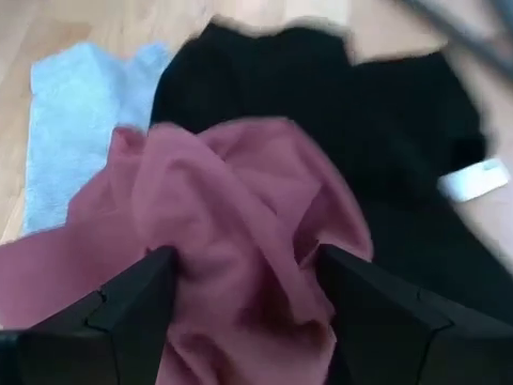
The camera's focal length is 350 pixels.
### Taking the maroon cloth at pixel column 231, row 193 as the fixed target, in which direction, right or left, must the black cloth at pixel column 387, row 113 travel within the frame?
left

### Quick check: if the gripper pushes 20 centimetres straight ahead, do the fingertips stop short of the black cloth at pixel column 387, row 113? Return a boolean.
false

### To bring the maroon cloth at pixel column 231, row 193 over to the black cloth at pixel column 387, row 113, does the robot need to move it down or up in the image?
up

### Against the black cloth at pixel column 387, row 113, is the maroon cloth at pixel column 231, row 193 farther from or nearer to the camera? Reply farther or closer.
closer

